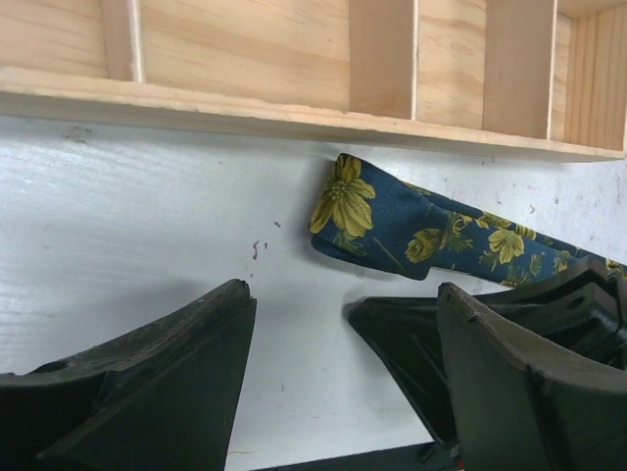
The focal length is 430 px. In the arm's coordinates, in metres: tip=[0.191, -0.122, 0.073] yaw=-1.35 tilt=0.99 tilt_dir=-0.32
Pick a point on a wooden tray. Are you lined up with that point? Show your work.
Wooden tray: pixel (485, 78)
Going straight down, the gripper lands at: (261, 266)
Offset right in the image ~ 0.154 m
Offset up in the image ~ 0.113 m
Image right, in the arm's axes = (cos(yaw), sin(yaw)) = (cos(-1.35), sin(-1.35)) = (0.219, -0.976)
Image up, in the arm's axes = (-sin(yaw), cos(yaw)) = (0.976, 0.219)
Move = offset right * image right + offset up * image up = 0.154 * (0.219, -0.976) + 0.113 * (0.976, 0.219) = (0.144, -0.126) m
New position = tip + move = (0.191, -0.122) + (0.144, -0.126) = (0.335, -0.248) m
Distance to move = sqrt(0.144**2 + (-0.126)**2) = 0.191 m
Lined up (within 0.02 m)? 0.191 >= 0.02, so no
